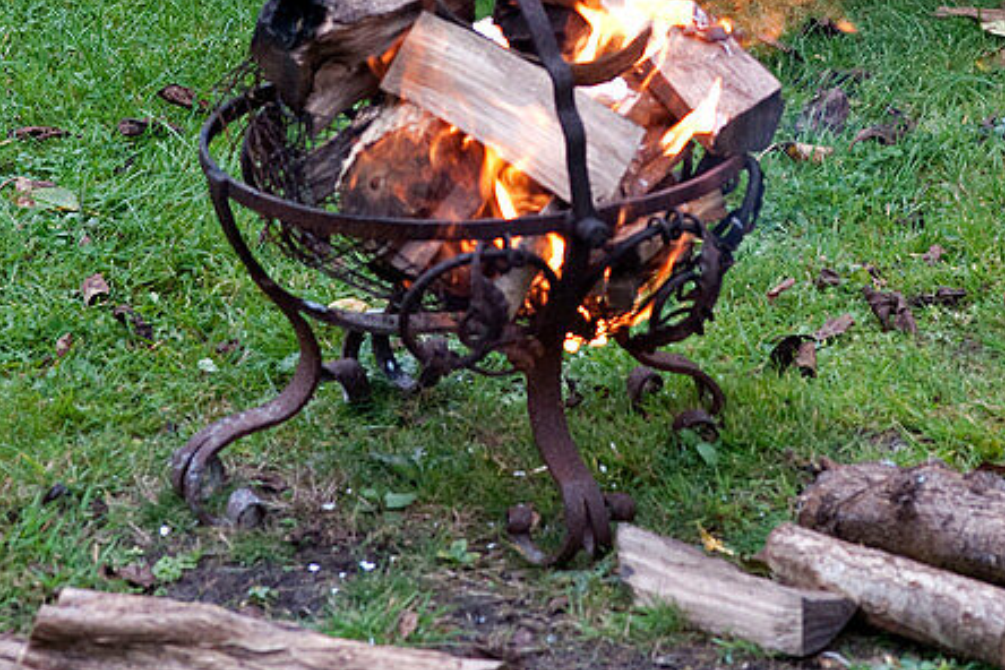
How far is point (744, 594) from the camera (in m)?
5.109
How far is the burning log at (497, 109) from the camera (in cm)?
538.3
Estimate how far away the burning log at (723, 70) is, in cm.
565.6
